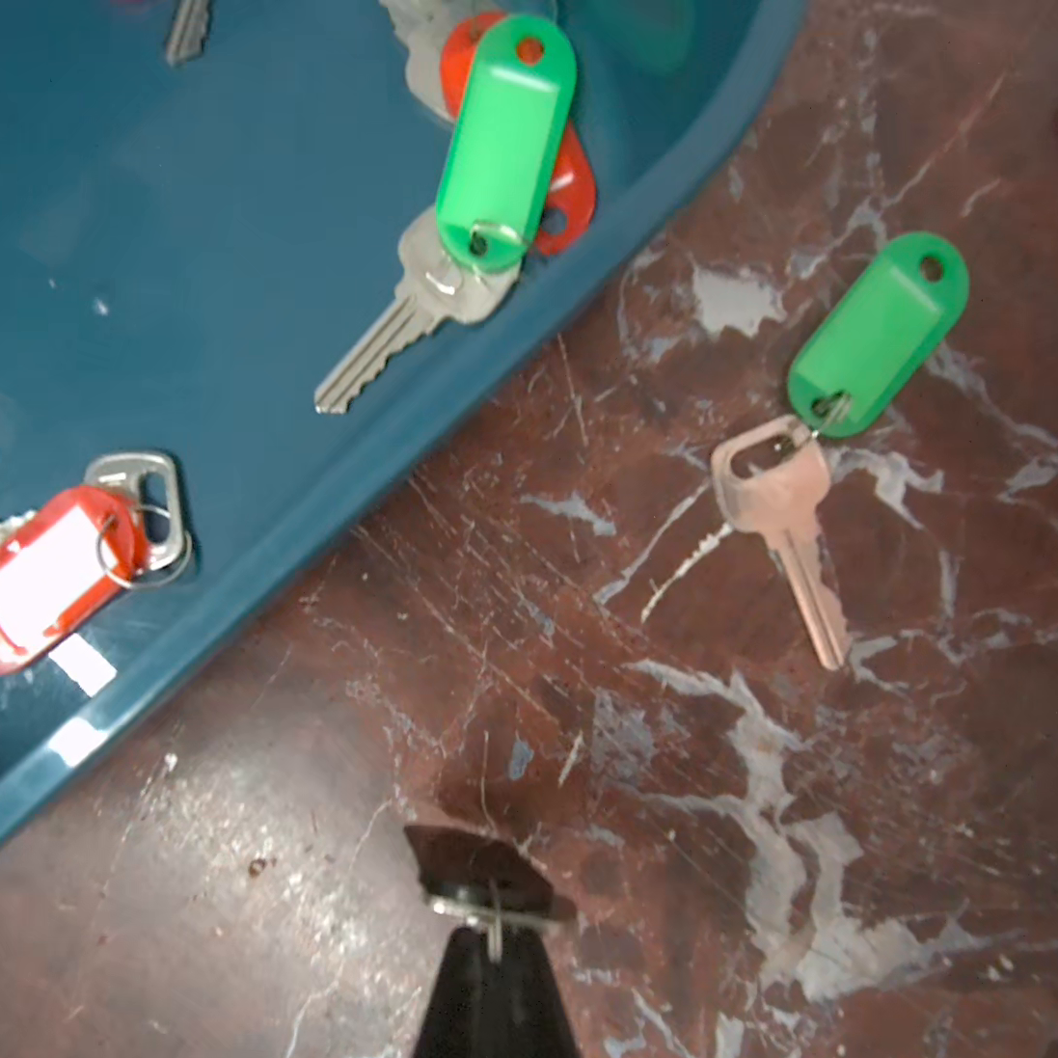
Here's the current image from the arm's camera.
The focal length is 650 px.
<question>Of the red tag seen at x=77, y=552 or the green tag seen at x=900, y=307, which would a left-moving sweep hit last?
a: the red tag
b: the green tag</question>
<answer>a</answer>
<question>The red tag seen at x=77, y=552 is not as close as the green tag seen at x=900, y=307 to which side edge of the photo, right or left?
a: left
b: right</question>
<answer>b</answer>
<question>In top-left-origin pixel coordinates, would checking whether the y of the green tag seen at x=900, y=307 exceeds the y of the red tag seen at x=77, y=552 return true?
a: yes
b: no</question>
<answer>b</answer>
